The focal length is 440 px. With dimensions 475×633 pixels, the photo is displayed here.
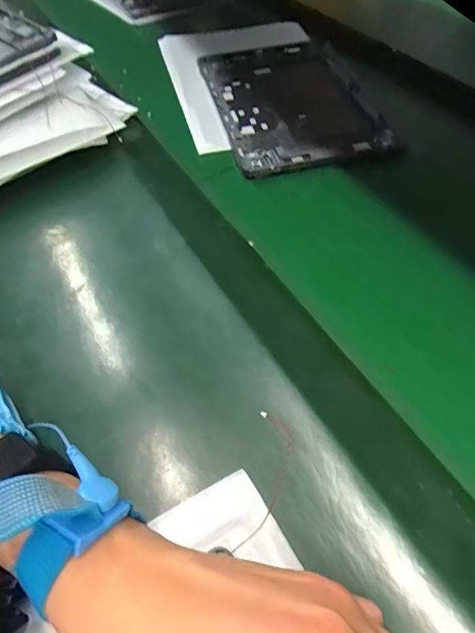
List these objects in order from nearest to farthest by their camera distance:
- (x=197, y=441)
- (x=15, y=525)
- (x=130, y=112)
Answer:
(x=15, y=525), (x=197, y=441), (x=130, y=112)

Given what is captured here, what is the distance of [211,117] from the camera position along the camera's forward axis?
1.555 ft

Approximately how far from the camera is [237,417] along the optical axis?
27.0 centimetres

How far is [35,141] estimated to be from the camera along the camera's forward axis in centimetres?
39.0

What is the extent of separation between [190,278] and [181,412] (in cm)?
10.5

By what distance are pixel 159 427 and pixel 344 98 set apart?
1.355 ft

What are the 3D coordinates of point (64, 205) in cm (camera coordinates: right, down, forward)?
(-15.9, -10.2, 40.6)

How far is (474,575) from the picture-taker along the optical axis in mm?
208

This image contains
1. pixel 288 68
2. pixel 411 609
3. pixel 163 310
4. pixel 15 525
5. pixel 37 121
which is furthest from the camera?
pixel 288 68

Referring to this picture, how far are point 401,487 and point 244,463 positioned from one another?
0.085 meters

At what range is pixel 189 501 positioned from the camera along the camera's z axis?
24.0 centimetres

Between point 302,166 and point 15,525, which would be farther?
point 302,166

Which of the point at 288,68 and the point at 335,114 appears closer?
the point at 335,114

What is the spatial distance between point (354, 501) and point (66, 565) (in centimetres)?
14.3

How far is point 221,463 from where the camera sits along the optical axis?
0.254m

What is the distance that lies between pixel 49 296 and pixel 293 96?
0.350m

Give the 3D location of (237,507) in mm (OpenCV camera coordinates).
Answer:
(0, 102, 235)

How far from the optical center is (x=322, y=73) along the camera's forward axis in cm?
52.6

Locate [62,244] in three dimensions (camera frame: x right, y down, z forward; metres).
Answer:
(-0.144, -0.059, 0.363)

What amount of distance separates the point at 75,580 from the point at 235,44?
0.614m

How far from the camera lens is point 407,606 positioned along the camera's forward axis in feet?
0.677

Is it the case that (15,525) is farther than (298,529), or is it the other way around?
(298,529)

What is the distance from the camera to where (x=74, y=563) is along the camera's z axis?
0.160m
